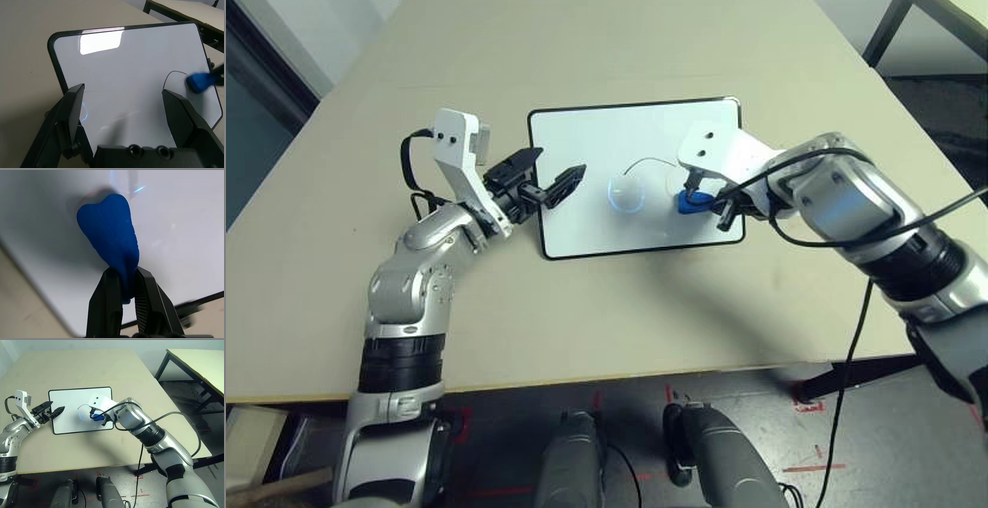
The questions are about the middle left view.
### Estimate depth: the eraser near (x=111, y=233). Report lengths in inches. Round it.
5 in.

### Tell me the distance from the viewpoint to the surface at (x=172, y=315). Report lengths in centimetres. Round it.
8 cm.

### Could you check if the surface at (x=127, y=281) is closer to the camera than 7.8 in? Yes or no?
Yes.

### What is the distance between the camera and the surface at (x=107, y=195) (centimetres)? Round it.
12 cm.

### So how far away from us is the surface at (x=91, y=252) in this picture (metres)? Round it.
0.15 m.

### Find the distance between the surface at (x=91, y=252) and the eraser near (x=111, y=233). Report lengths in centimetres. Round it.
3 cm.

